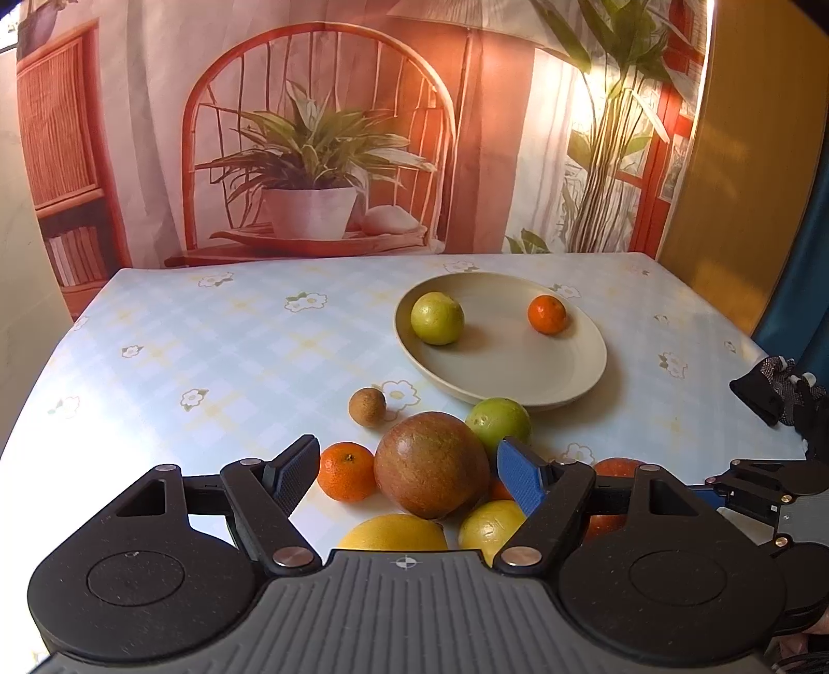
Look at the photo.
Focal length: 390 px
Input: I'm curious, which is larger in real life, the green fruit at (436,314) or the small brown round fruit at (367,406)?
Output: the green fruit
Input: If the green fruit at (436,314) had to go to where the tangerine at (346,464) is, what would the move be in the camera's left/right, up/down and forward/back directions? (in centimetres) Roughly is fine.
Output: 6 centimeters left, 9 centimeters down, 11 centimeters back
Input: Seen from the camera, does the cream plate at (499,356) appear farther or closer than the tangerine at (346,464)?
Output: farther
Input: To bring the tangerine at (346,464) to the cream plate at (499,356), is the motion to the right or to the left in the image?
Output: right
